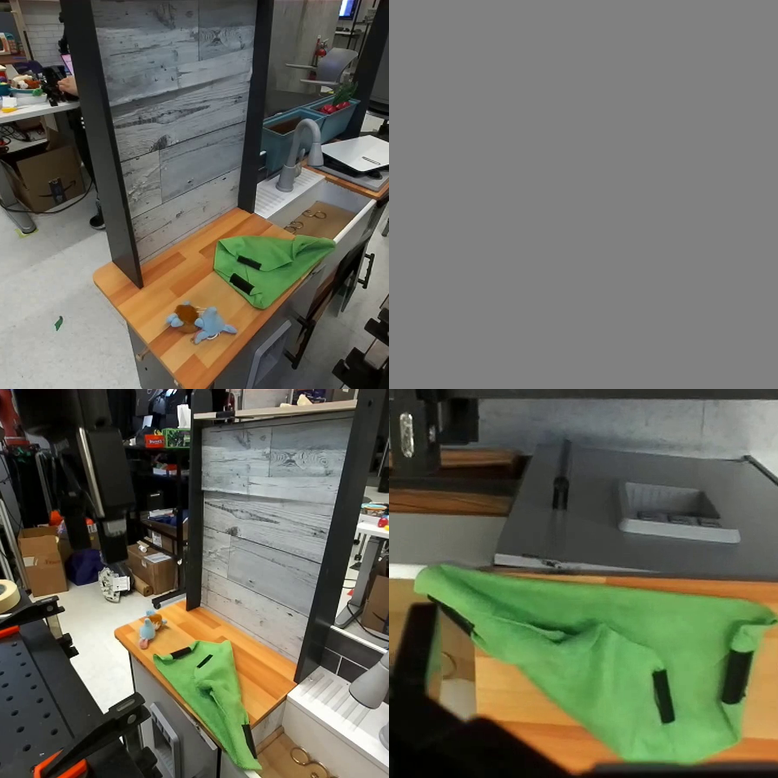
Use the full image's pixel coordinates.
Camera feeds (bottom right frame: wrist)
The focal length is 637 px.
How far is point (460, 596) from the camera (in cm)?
50.5
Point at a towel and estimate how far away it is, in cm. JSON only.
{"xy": [583, 640], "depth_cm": 48.3}
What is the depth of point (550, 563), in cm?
52.0
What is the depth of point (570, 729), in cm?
53.6
